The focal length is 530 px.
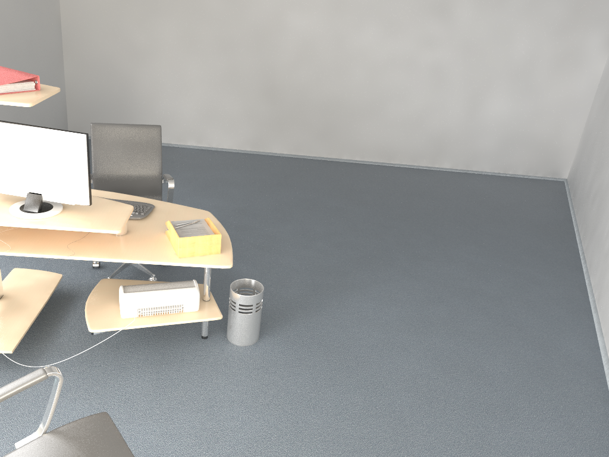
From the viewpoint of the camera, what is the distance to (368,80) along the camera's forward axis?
6908 millimetres

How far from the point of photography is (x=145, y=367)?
3023mm

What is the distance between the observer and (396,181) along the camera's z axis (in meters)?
6.78

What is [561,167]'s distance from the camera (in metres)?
7.66

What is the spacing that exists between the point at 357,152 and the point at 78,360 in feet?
16.7

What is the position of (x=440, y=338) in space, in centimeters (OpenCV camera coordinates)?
(94, 76, 364)

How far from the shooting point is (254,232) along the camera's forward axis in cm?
485

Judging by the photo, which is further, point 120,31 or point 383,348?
point 120,31

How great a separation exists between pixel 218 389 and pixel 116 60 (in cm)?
503

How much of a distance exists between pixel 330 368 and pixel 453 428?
77 centimetres

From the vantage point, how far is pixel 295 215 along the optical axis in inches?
210

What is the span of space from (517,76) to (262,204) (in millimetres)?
4053

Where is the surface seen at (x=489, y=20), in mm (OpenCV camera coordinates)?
(2362, -2651, 6725)

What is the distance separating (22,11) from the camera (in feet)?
17.2

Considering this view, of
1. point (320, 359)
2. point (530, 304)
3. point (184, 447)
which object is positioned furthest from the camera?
point (530, 304)

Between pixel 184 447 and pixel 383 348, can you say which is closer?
pixel 184 447

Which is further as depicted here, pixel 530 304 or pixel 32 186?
pixel 530 304

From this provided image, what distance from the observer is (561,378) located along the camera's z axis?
3383 mm

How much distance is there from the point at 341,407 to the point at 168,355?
42.0 inches

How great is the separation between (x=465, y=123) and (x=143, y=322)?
568 centimetres

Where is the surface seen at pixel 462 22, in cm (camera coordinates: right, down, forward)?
(201, -261, 671)

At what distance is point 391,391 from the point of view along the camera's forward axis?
10.1 ft

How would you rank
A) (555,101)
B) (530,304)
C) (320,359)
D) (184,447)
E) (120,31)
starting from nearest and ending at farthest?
(184,447), (320,359), (530,304), (120,31), (555,101)
